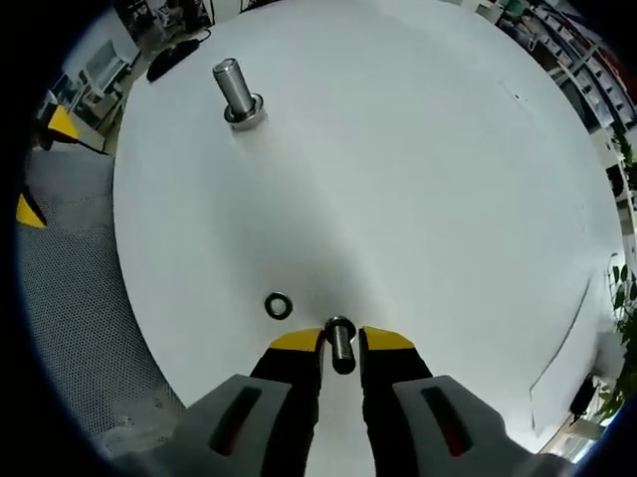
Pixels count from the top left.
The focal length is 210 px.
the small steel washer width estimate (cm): 2
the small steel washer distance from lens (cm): 14
